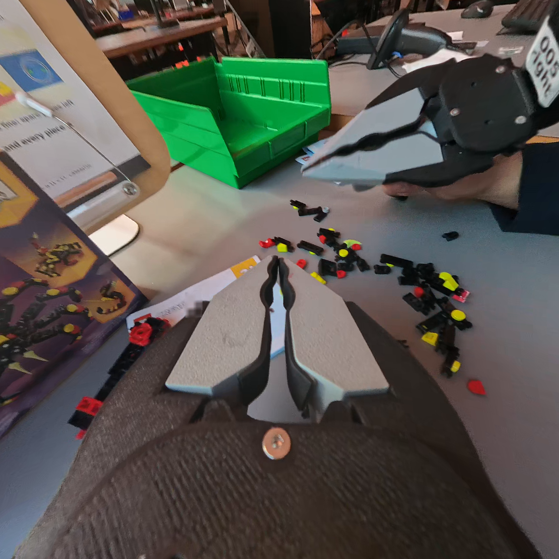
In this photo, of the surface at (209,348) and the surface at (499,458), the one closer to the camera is the surface at (209,348).
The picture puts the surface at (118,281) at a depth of 8 inches.
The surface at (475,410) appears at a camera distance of 6 inches.
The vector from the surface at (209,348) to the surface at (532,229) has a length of 12 inches.
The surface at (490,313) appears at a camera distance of 7 inches.
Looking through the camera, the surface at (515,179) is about 9 inches away.
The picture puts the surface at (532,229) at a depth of 9 inches.
